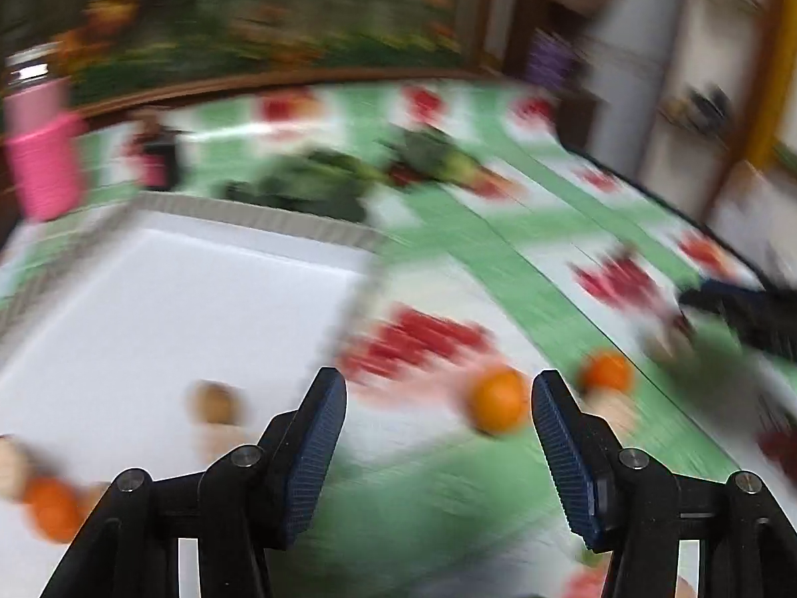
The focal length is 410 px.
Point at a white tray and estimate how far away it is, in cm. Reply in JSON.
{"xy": [180, 292], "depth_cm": 24.4}
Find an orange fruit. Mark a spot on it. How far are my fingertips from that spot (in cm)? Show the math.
Where the fingertips would meet: at (436, 388), depth ≈ 13.1 cm
Orange fruit: at (500, 391), depth ≈ 19.0 cm
Forward = object depth - fingertip depth = 19.0 - 13.1 = 5.9 cm
Right of the fingertips ≈ 3.0 cm
Down from the fingertips ≈ 1.8 cm
Total distance = sqrt(forward^2 + right^2 + down^2) = sqrt(5.9^2 + 3.0^2 + 1.8^2) = 6.9 cm
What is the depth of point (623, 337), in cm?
27.9
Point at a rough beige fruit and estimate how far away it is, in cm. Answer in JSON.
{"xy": [217, 403], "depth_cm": 16.5}
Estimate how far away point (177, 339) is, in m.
0.211
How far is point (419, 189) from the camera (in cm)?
43.2
